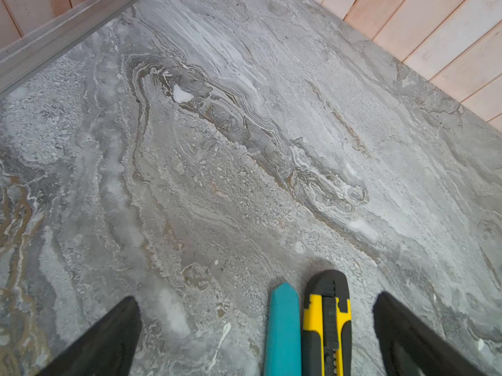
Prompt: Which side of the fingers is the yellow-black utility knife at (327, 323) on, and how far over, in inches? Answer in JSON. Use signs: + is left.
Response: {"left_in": -2.2}

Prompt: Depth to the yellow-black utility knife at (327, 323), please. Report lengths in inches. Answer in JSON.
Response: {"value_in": 7.3}

